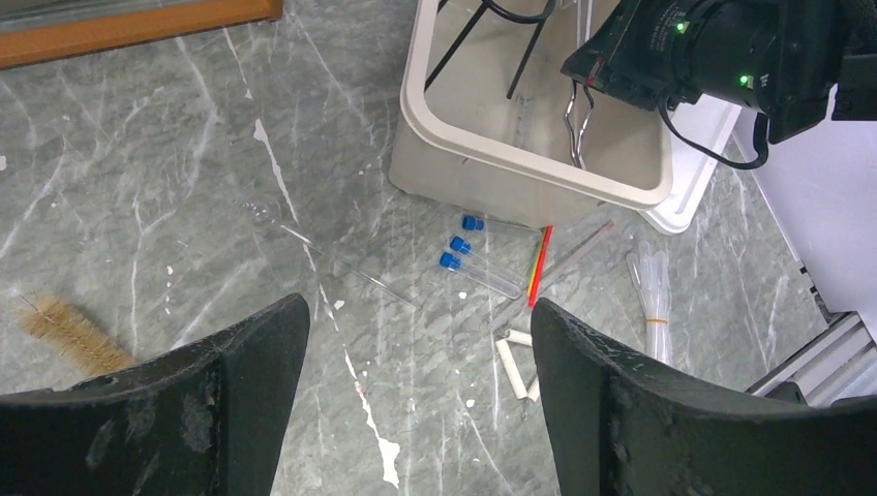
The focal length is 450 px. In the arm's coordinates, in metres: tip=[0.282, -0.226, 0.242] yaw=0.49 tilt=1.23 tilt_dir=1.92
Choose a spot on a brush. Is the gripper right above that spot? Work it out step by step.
Brush: at (53, 320)
Where the gripper would land: (325, 357)
Offset right in the image ~ -0.177 m
Offset up in the image ~ 0.013 m
Image right, in the arm's axes = (cos(yaw), sin(yaw)) = (cos(0.49), sin(0.49)) = (0.882, 0.471)
Image up, in the arm's axes = (-sin(yaw), cos(yaw)) = (-0.471, 0.882)
Move = offset right * image right + offset up * image up = -0.177 * (0.882, 0.471) + 0.013 * (-0.471, 0.882) = (-0.162, -0.072) m
Target = tip + move = (0.282, -0.226) + (-0.162, -0.072) = (0.120, -0.298) m
Length of the move = sqrt((-0.162)**2 + (-0.072)**2) = 0.177 m
Lined up (within 0.02 m)? 0.177 >= 0.02, so no
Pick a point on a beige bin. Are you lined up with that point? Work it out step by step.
Beige bin: at (482, 160)
Where the gripper would land: (325, 357)
Offset right in the image ~ 0.074 m
Offset up in the image ~ 0.119 m
Image right, in the arm's axes = (cos(yaw), sin(yaw)) = (cos(0.49), sin(0.49)) = (0.882, 0.471)
Image up, in the arm's axes = (-sin(yaw), cos(yaw)) = (-0.471, 0.882)
Move = offset right * image right + offset up * image up = 0.074 * (0.882, 0.471) + 0.119 * (-0.471, 0.882) = (0.009, 0.140) m
Target = tip + move = (0.282, -0.226) + (0.009, 0.140) = (0.291, -0.086) m
Length of the move = sqrt(0.009**2 + 0.140**2) = 0.140 m
Lined up (within 0.02 m)? 0.140 >= 0.02, so no
